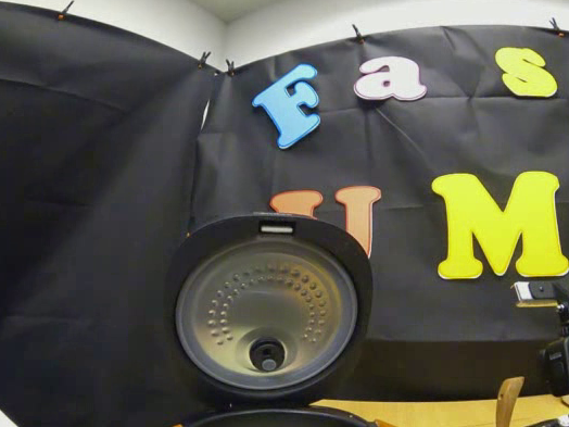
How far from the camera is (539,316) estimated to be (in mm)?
581

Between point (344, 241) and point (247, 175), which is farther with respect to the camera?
point (247, 175)

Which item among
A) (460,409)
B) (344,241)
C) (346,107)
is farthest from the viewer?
(346,107)

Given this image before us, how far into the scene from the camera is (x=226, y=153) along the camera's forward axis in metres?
1.12

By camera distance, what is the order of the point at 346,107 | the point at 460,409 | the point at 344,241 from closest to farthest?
the point at 344,241 < the point at 460,409 < the point at 346,107

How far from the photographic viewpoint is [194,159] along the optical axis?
3.803 ft

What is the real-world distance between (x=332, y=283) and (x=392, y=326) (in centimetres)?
50.3

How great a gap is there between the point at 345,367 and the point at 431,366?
0.47 m

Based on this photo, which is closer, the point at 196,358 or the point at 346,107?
the point at 196,358

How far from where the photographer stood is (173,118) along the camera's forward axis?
1.09 metres

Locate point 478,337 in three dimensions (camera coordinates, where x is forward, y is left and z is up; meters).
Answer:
(0.639, -0.443, -0.292)

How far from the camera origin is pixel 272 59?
3.872ft

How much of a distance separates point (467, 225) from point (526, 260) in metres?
0.17

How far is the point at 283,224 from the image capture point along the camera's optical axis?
0.31 metres

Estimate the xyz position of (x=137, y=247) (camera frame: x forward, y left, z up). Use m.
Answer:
(0.933, 0.427, -0.096)

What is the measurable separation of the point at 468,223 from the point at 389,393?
503 millimetres

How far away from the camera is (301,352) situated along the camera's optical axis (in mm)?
344

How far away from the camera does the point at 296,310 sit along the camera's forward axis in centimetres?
34.1

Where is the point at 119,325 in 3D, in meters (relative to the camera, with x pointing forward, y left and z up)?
(0.831, 0.464, -0.333)

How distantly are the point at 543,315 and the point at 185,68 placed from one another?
1.38 m

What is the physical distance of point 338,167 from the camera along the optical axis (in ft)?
3.08

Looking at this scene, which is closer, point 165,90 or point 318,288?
point 318,288

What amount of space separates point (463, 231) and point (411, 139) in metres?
0.31
